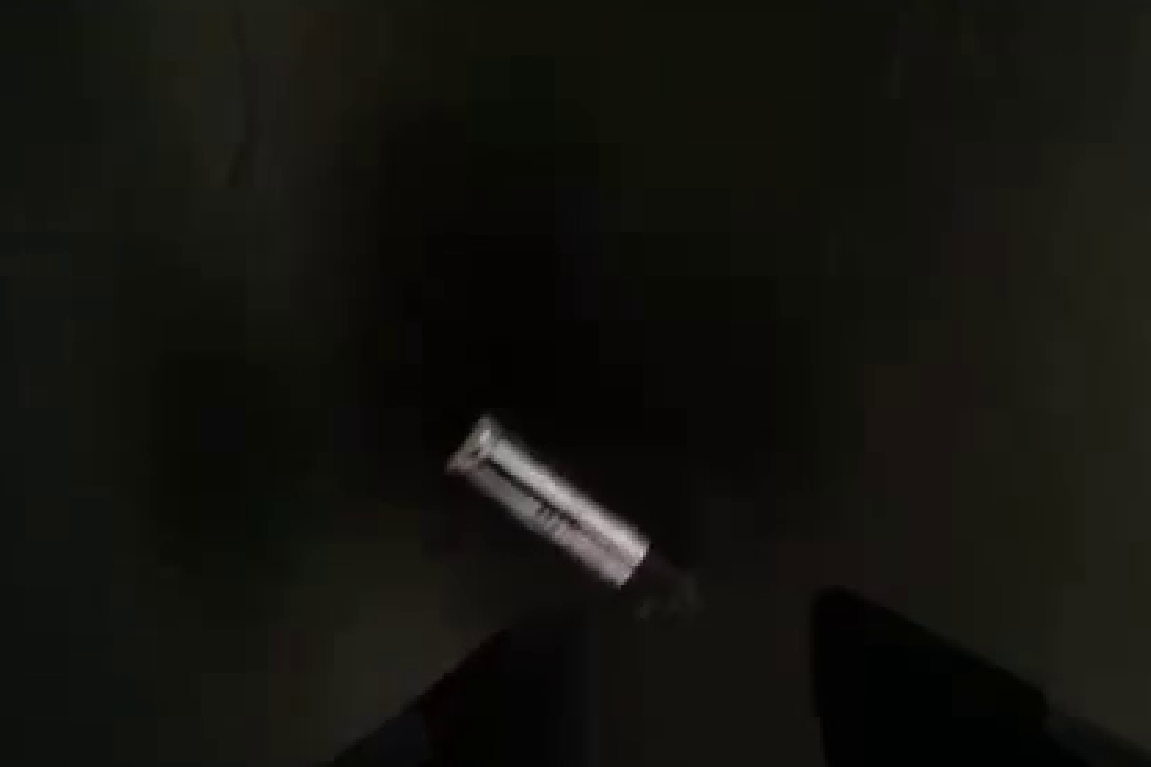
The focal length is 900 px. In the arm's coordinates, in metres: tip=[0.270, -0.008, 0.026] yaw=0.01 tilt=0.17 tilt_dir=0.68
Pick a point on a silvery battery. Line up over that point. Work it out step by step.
Silvery battery: at (498, 464)
Spot straight below the gripper: (650, 535)
Offset right in the picture: about -0.023 m
Offset up in the picture: about 0.012 m
Picture right, in the arm's axes = (cos(yaw), sin(yaw)) = (cos(0.01), sin(0.01)) = (1.000, 0.010)
Picture up, in the arm's axes = (-sin(yaw), cos(yaw)) = (-0.010, 1.000)
Move = offset right * picture right + offset up * picture up = -0.023 * (1.000, 0.010) + 0.012 * (-0.010, 1.000) = (-0.023, 0.012) m
Goal = tip + move = (0.270, -0.008) + (-0.023, 0.012) = (0.247, 0.004) m
Length of the move = sqrt((-0.023)^2 + 0.012^2) = 0.026 m
Lined up already (within 0.02 m)? 0.026 >= 0.02, so no
